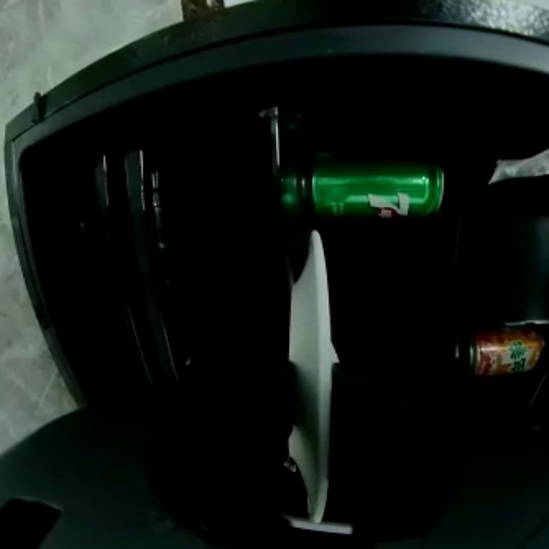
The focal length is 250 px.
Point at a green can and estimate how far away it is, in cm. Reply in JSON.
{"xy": [398, 189], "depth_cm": 19.1}
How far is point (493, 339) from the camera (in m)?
0.251
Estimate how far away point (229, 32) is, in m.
0.081
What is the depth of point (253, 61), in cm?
8.3
